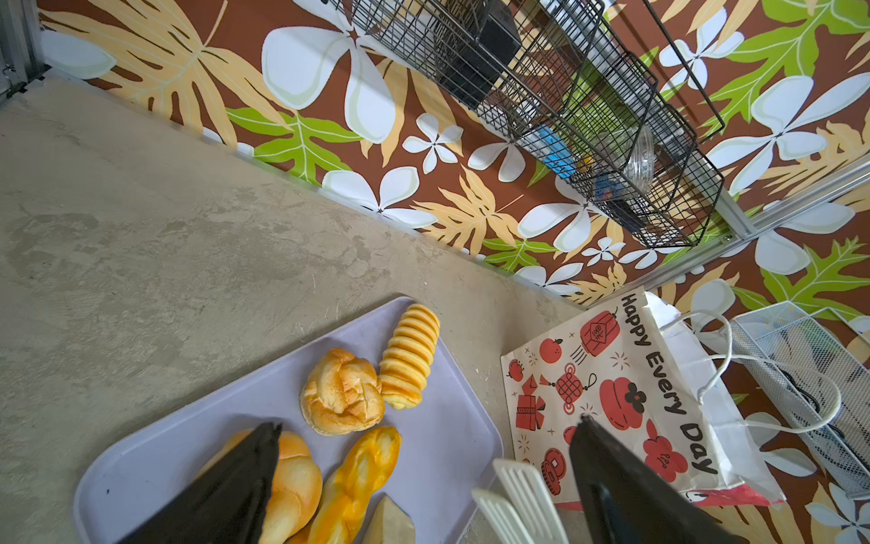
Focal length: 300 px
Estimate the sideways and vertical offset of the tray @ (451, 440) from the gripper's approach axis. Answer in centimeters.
right by 2.6 centimeters, down by 29.6 centimeters
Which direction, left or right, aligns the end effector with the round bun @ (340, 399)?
left
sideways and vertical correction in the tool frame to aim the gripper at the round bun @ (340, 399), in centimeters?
left by 9.5 centimeters, down by 16.7 centimeters
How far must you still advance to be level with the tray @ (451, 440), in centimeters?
20.8 centimeters
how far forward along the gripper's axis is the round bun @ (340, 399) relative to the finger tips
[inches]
6.3 inches
